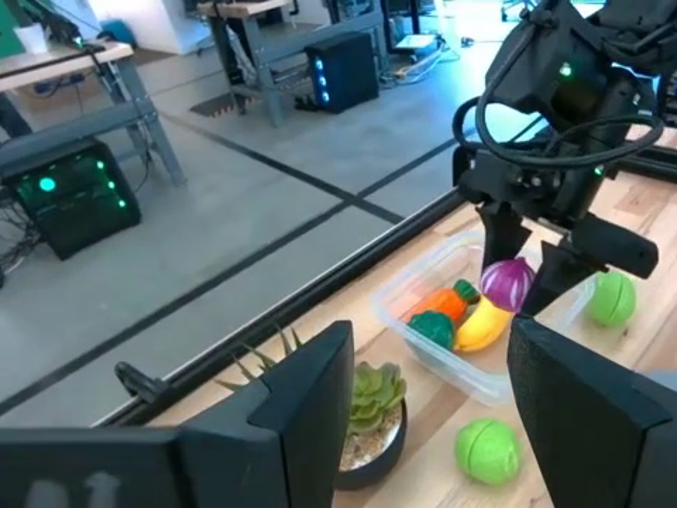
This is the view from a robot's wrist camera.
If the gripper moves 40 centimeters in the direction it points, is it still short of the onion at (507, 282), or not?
no
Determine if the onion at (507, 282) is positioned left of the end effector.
no
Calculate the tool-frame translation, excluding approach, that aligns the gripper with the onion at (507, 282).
9.3 centimeters right, then 9.8 centimeters down
